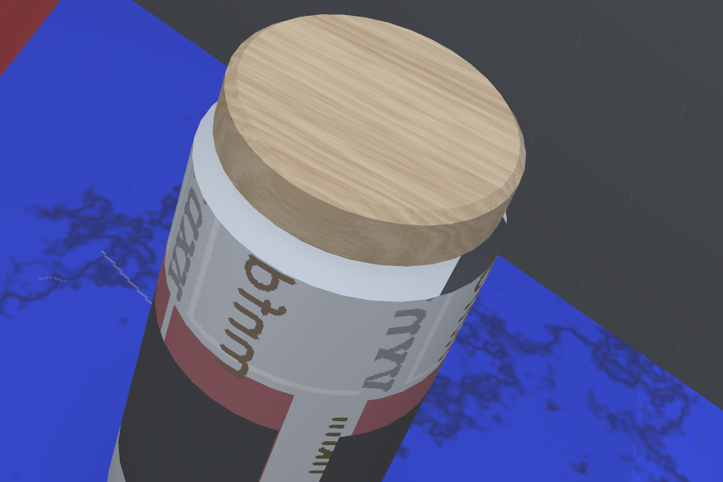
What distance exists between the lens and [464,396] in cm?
40.2

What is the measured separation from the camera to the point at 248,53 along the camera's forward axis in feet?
0.821

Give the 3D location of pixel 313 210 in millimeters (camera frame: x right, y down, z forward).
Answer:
(-9, -6, 231)

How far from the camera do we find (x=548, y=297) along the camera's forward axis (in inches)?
17.53

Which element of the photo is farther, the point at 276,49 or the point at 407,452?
the point at 407,452

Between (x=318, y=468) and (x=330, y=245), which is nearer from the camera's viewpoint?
(x=330, y=245)

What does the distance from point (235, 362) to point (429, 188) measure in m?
0.056

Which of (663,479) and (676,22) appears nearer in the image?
(663,479)

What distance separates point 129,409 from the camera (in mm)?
308

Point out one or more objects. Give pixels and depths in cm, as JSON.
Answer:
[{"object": "jar", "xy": [318, 257], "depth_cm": 24.0}]

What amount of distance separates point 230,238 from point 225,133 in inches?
0.78

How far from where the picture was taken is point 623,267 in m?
0.698

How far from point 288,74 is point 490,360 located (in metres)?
0.190

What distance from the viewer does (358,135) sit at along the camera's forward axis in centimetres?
24.2

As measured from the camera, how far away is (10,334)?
0.369 meters

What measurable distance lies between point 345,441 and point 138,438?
56 millimetres

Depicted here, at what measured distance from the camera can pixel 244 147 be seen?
0.236 meters

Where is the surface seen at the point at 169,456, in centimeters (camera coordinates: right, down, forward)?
(-4.4, 4.9, 29.0)
